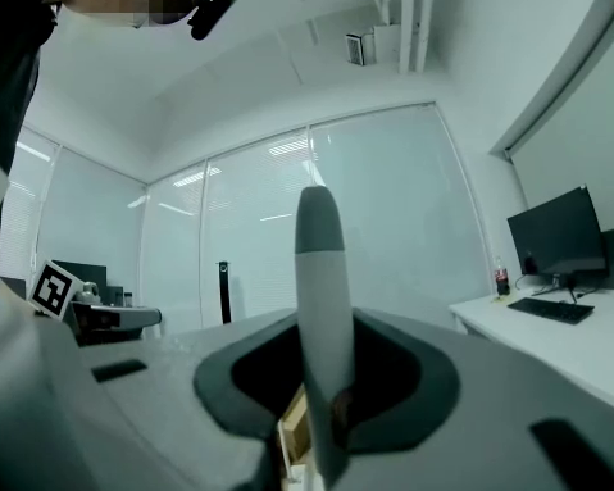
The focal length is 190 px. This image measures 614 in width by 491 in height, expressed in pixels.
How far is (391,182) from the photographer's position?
124.9 cm

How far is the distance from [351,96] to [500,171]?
1409 mm

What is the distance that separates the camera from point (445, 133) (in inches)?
44.03

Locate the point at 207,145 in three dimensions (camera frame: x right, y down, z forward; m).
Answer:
(-1.148, -1.070, 1.896)

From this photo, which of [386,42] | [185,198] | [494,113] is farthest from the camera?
[185,198]

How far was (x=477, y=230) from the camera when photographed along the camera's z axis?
102.1cm

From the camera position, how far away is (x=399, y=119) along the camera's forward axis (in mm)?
1250

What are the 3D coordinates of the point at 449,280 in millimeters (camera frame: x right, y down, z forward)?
(920, 258, 1077)

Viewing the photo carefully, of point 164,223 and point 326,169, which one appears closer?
point 326,169

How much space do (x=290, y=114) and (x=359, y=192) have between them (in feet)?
3.438

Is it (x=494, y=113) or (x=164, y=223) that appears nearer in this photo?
(x=494, y=113)

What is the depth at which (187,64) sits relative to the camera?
5.493ft

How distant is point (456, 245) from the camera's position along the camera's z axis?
3.511 feet

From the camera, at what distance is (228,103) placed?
6.127 ft

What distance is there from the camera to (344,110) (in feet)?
4.630

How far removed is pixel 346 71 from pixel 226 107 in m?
1.429

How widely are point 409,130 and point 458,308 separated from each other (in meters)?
1.342
